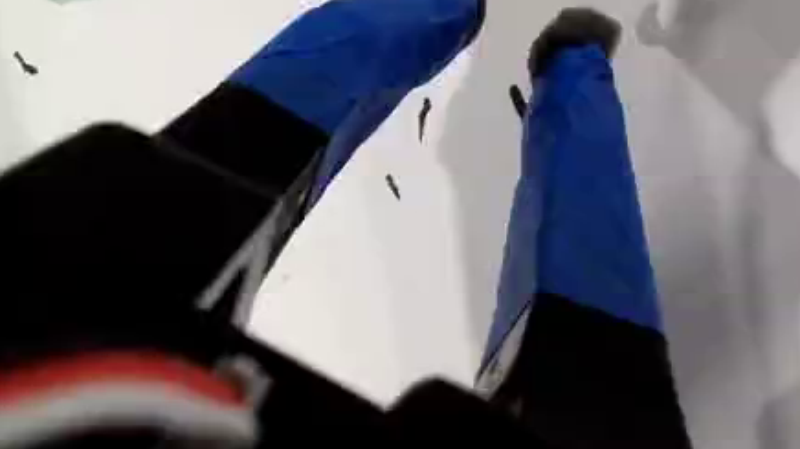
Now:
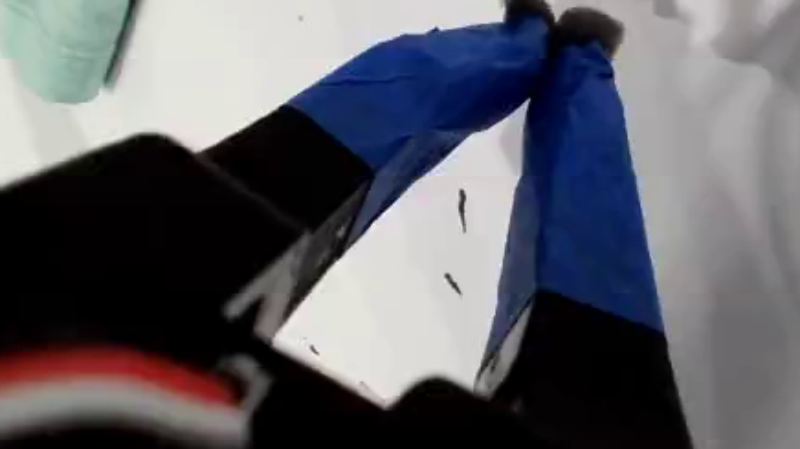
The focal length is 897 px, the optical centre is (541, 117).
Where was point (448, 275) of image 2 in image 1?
[390, 177]
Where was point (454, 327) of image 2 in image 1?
[382, 231]
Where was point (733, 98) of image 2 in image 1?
[745, 102]
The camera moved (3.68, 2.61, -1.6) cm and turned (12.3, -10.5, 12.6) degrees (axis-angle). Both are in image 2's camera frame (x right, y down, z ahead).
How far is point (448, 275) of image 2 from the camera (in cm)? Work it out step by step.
In image 1: (390, 177)
Lens distortion: small
Corrected for the turn = (390, 177) rotated by (-12.3, 10.5, -12.6) degrees = (591, 388)
Shift in x = 591 - 448 = 143 px
Pixels from centre = 591 - 541 = 50 px
Depth = (focal length * move right - pixels from centre * move ahead) / shift = (897 * 3.68 - 50 * (-1.6)) / 143 = (3300.96 - (-80)) / 143 = 3380.96 / 143 = 23.6 cm
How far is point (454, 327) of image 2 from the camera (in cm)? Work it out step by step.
In image 1: (382, 231)
Lens distortion: small
Corrected for the turn = (382, 231) rotated by (-12.3, 10.5, -12.6) degrees = (595, 447)
Shift in x = 595 - 454 = 141 px
Pixels from centre = 595 - 541 = 54 px
Depth = (focal length * move right - pixels from centre * move ahead) / shift = (897 * 3.68 - 54 * (-1.6)) / 141 = (3300.96 - (-86.4)) / 141 = 3387.36 / 141 = 24.0 cm
